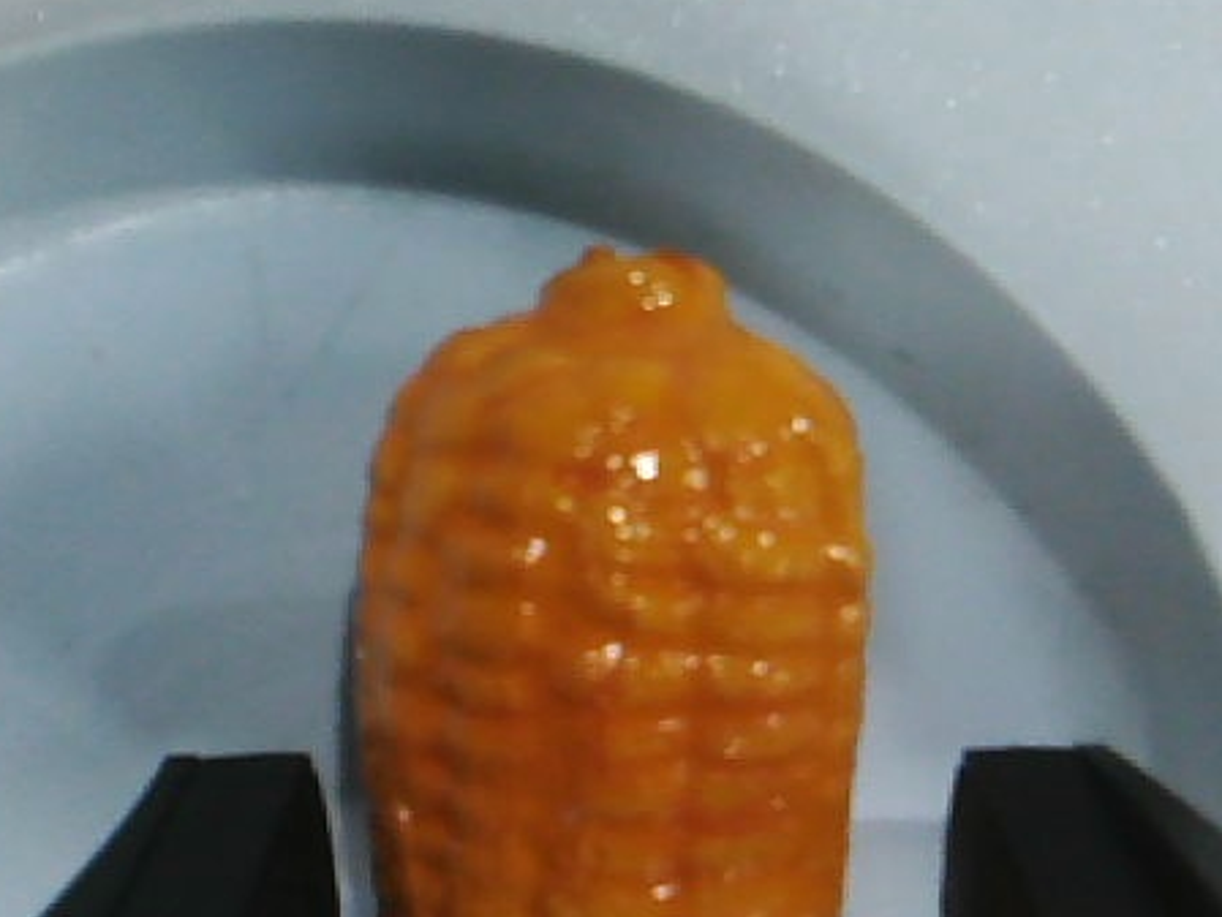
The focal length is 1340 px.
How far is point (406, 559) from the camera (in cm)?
10.8
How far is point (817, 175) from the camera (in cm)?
12.4
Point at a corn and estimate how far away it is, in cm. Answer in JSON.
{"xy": [611, 616], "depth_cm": 10.0}
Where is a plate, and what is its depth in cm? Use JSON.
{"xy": [91, 308], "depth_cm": 13.0}
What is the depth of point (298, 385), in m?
0.13
